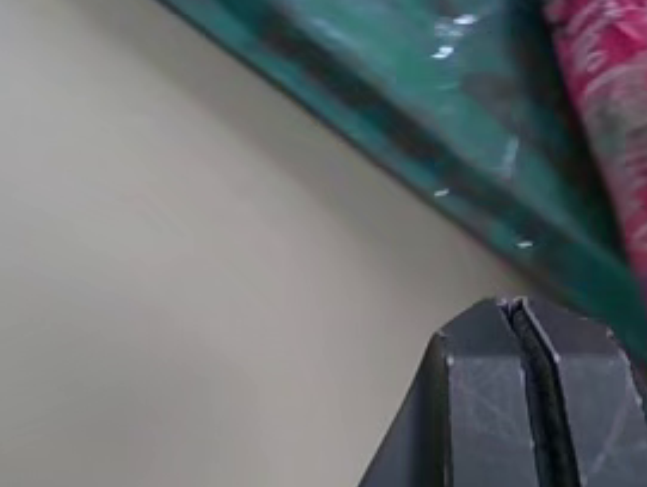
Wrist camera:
how far away is point 395,177 from the camera in this shot
(in cm) Return JSON.
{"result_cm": 20.8}

Estimate how far from the lens point 103,39 is. (in cm) Return JSON.
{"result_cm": 19.5}

Where along the depth axis is point 359,20, counting from the camera? (in cm) Return JSON.
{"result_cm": 20.0}

Depth estimate for point 516,242, please. (in cm) Return JSON.
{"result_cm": 20.3}

Compute the depth of point 122,60 in camera coordinates. (in cm) Return JSON.
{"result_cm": 19.4}

quick check: point 504,459 or point 414,173 closer to cam? Return JSON.
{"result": "point 504,459"}

dist point 103,39 to point 516,242? (in cm) Return JSON.
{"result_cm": 9.5}

